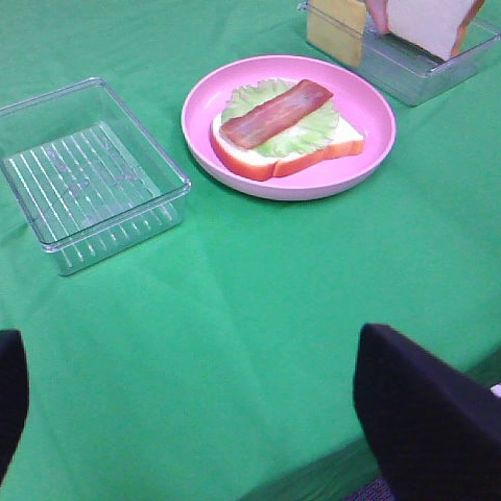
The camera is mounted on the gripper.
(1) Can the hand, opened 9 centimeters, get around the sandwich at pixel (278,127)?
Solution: No.
